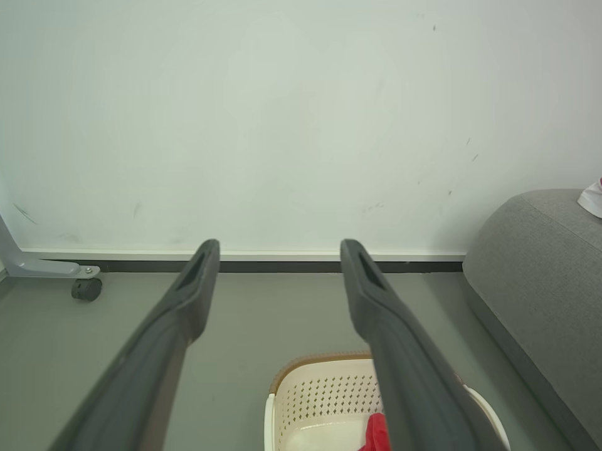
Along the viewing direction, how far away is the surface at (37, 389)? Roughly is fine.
Maybe 48 centimetres.
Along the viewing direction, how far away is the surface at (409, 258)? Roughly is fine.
Maybe 85 centimetres.
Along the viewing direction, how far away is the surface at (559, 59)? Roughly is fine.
Maybe 64 centimetres.
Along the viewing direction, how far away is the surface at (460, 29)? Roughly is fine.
Maybe 59 centimetres.
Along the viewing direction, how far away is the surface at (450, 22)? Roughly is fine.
Maybe 58 centimetres.
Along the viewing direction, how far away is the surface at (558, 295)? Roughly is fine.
Maybe 51 centimetres.
